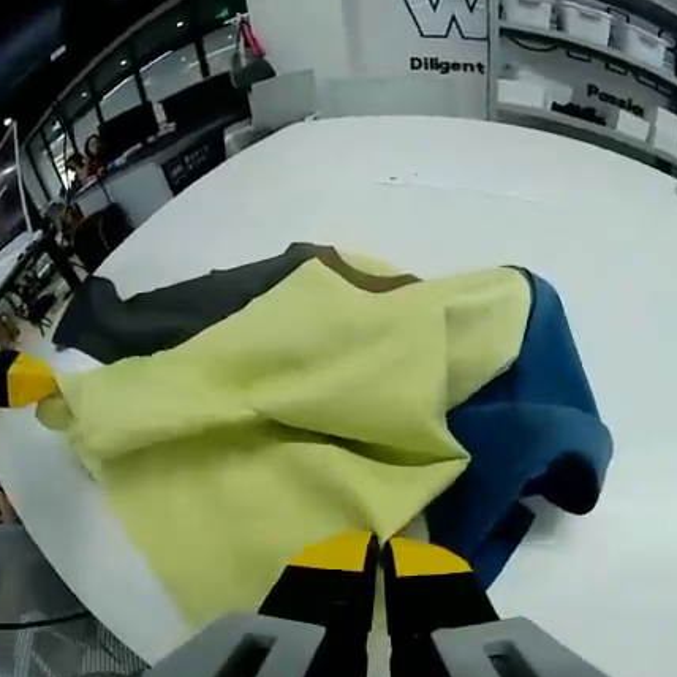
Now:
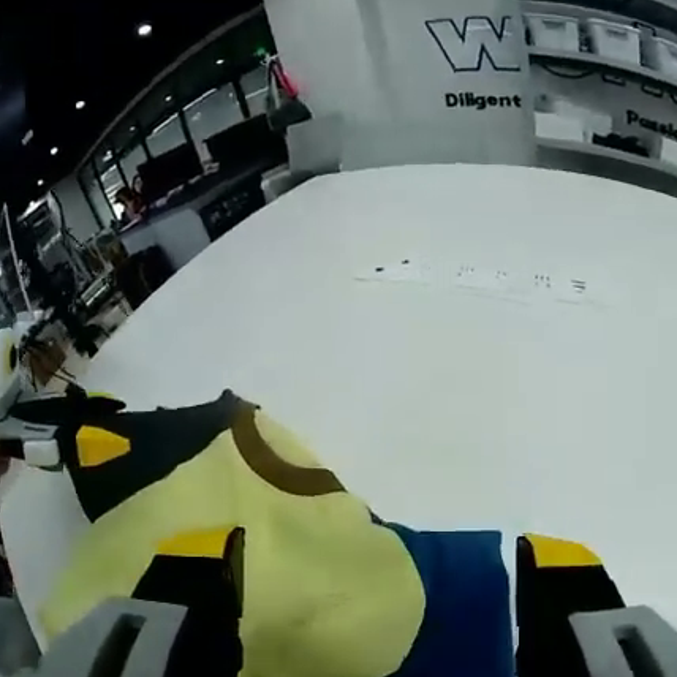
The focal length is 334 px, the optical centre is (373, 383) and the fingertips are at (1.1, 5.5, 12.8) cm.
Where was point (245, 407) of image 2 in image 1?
[322, 247]
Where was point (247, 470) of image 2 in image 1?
[343, 283]
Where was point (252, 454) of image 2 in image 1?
[344, 272]
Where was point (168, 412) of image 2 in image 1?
[225, 271]
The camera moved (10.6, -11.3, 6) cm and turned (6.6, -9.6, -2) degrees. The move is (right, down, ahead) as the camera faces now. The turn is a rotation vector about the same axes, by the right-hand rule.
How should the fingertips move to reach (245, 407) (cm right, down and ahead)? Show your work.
Match in image 1: (322, 247)
Lens distortion: small
Corrected for the turn = (322, 247) rotated by (-6.6, 9.6, 2) degrees = (383, 291)
Shift in x = 383 - 245 = 138 px
Pixels from centre = 383 - 373 = 10 px
Depth = (focal length * move right - pixels from centre * move ahead) / shift = (334 * 10.6 - 10 * 6) / 138 = (3540.4 - 60) / 138 = 3480.4 / 138 = 25.2 cm
Right of the camera ~ -10.2 cm
Down from the camera ~ 1.9 cm
Offset = (right, down, depth) - fingertips = (-10.2, 1.9, 25.2) - (1.1, 5.5, 12.8) = (-11.3, -3.6, 12.4) cm
Between the fingers? no
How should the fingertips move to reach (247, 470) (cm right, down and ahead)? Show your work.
Match in image 1: (343, 283)
Lens distortion: small
Corrected for the turn = (343, 283) rotated by (-6.6, 9.6, 2) degrees = (402, 324)
Shift in x = 402 - 247 = 155 px
Pixels from centre = 402 - 373 = 29 px
Depth = (focal length * move right - pixels from centre * move ahead) / shift = (334 * 10.6 - 29 * 6) / 155 = (3540.4 - 174) / 155 = 3366.4 / 155 = 21.7 cm
Right of the camera ~ -8.9 cm
Down from the camera ~ 6.1 cm
Offset = (right, down, depth) - fingertips = (-8.9, 6.1, 21.7) - (1.1, 5.5, 12.8) = (-10.0, 0.6, 8.9) cm
Between the fingers? no
